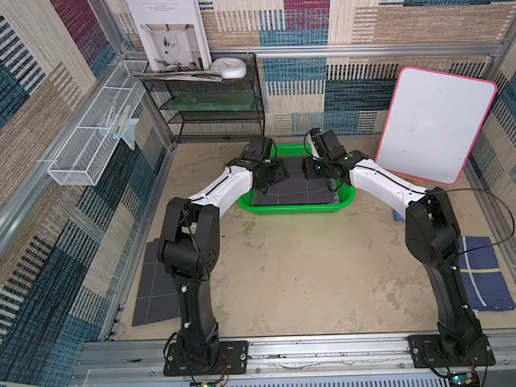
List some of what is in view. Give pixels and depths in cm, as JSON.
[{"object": "black wire shelf", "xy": [229, 110], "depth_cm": 94.8}, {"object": "Inedia magazine", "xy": [176, 40], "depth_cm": 84.6}, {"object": "pink framed whiteboard", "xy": [435, 117], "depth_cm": 94.0}, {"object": "white round bowl", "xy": [229, 68], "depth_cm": 91.1}]
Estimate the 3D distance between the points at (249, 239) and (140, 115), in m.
0.588
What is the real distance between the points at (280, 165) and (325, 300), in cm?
40.0
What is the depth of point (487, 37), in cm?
95.5
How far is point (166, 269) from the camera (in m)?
0.544
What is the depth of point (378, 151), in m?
1.030
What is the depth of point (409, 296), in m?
0.847
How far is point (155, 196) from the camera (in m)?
1.129
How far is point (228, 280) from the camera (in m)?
0.873
